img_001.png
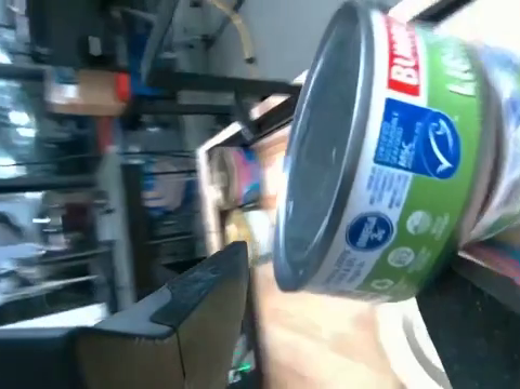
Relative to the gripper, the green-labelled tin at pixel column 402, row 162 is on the right.
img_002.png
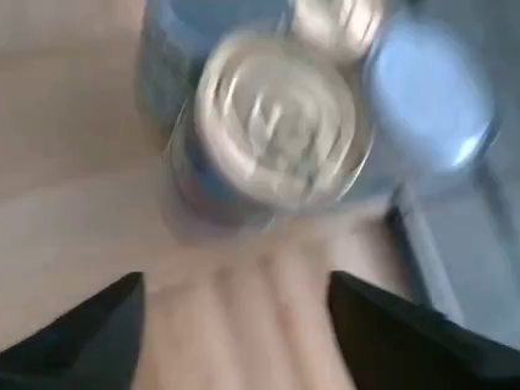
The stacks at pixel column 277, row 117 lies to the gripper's right.
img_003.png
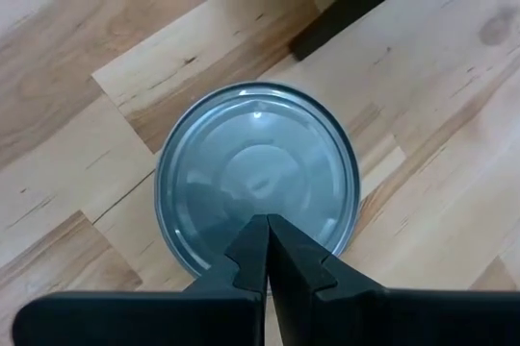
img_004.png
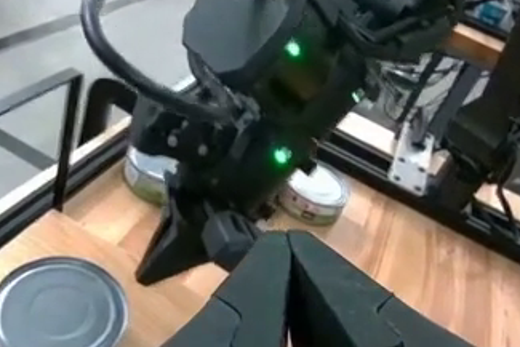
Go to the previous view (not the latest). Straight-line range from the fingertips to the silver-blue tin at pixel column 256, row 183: 1.1 in.
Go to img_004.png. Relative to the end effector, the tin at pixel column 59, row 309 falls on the left.
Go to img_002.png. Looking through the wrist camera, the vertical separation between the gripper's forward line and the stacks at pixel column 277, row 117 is 1.4 in up.
